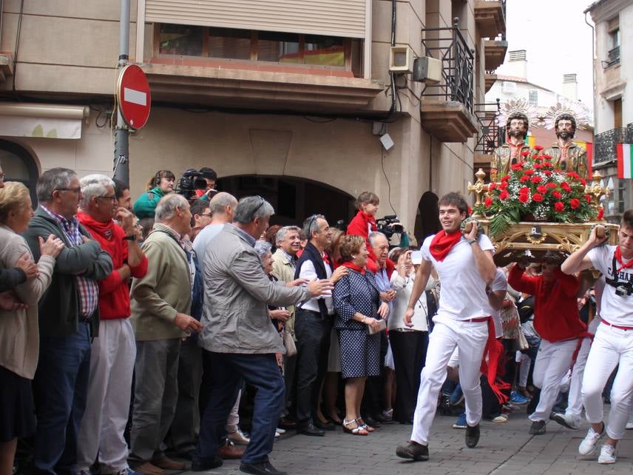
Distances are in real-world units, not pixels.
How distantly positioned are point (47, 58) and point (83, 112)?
97 cm

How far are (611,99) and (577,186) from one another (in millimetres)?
36360

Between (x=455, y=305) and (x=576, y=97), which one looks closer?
(x=455, y=305)

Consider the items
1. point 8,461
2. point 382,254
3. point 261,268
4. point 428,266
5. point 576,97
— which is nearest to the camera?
point 8,461

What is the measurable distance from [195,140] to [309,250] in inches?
215

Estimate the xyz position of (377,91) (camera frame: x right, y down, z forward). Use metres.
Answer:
(0.96, -2.29, 15.24)

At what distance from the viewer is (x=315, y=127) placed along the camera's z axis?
16150 mm

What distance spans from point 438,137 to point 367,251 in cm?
798

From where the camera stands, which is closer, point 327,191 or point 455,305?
point 455,305

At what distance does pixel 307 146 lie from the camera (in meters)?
16.1

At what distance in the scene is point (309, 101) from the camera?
1529cm

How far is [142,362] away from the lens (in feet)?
26.0

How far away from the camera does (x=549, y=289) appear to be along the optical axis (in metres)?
10.6

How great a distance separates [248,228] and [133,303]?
1155 millimetres

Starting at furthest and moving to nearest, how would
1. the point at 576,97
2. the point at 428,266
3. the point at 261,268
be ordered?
1. the point at 576,97
2. the point at 428,266
3. the point at 261,268

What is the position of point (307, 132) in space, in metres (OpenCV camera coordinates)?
(-0.14, -1.73, 16.13)

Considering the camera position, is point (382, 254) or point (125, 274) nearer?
point (125, 274)

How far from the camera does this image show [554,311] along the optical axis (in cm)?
1046

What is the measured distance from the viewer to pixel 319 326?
10.8 metres

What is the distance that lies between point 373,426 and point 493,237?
2781 millimetres

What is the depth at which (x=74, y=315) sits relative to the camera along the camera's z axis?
6.84 meters

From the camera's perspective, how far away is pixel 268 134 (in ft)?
52.6

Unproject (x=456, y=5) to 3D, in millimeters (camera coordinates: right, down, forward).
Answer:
(3287, -5443, 22714)
